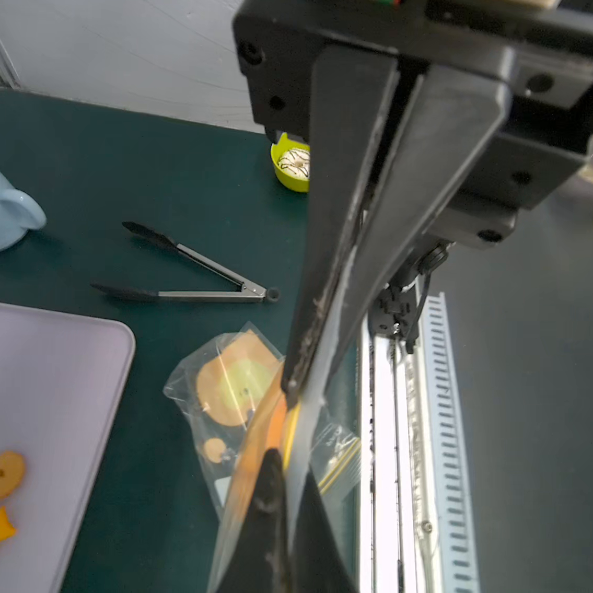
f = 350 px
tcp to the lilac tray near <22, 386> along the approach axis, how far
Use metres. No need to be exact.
0.25 m
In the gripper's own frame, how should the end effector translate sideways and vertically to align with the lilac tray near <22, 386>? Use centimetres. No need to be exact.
Left by 31 cm; down by 21 cm
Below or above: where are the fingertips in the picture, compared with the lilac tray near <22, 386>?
Below
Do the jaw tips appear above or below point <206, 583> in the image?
Above
